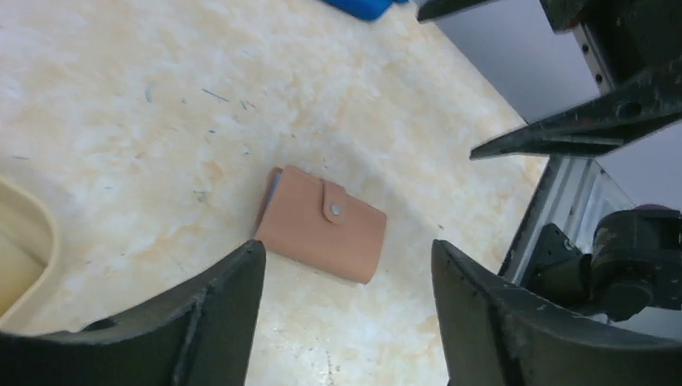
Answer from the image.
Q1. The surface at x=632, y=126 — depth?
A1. Roughly 19.5 cm.

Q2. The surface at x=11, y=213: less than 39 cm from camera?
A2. Yep.

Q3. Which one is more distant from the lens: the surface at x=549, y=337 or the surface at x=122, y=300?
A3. The surface at x=122, y=300.

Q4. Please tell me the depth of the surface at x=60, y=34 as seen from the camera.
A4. Roughly 31.6 cm.

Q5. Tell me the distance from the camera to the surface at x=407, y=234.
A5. Roughly 40.2 cm.

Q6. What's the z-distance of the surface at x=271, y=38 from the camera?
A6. Roughly 42.2 cm.

